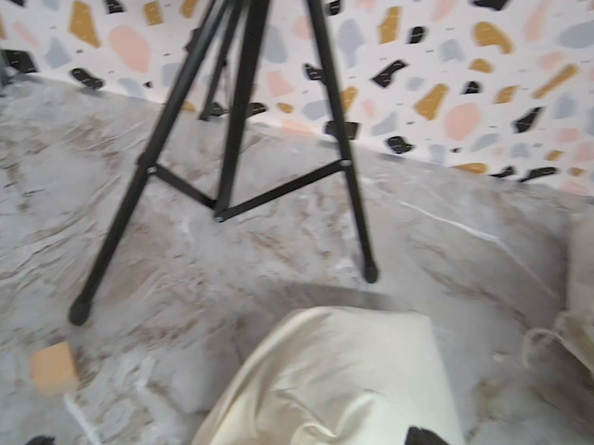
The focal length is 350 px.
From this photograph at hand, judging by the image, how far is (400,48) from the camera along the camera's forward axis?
0.510 metres

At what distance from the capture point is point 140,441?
263 mm

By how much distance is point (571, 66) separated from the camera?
1.791 feet

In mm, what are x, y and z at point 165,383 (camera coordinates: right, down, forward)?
(-119, 136, 294)

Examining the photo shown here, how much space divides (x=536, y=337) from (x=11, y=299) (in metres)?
0.578

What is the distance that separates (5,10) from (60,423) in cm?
47.7

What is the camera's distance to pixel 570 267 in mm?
562

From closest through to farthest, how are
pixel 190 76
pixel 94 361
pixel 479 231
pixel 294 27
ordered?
pixel 190 76 → pixel 94 361 → pixel 294 27 → pixel 479 231

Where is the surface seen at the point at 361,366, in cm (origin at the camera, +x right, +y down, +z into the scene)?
(4.5, 10.0, 26.7)

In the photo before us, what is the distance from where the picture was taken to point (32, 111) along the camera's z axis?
418mm

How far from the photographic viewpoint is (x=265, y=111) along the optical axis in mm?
559

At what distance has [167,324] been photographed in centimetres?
32.4

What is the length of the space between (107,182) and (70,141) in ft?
0.262

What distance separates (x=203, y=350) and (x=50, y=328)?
0.142 metres

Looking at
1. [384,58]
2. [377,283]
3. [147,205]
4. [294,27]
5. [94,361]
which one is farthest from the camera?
[384,58]

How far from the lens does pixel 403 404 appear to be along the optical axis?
261mm

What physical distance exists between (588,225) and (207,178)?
0.560m

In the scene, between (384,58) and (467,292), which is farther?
(384,58)

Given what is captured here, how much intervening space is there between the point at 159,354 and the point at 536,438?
0.384 metres

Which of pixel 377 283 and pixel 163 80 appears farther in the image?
pixel 163 80

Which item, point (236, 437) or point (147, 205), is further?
point (147, 205)

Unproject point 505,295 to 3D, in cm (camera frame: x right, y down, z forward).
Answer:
(25.5, 8.9, 49.6)

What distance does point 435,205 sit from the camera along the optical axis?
0.557m
